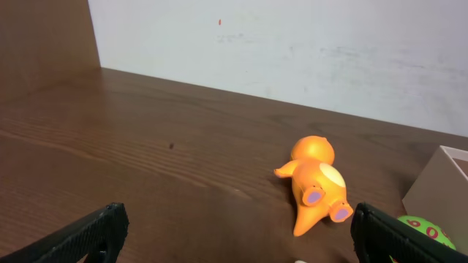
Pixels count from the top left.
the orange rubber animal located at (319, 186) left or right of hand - right
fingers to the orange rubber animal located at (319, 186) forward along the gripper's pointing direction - 5.6 inches
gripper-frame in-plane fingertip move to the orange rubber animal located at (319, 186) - right by 3.7 inches, down by 4.0 inches
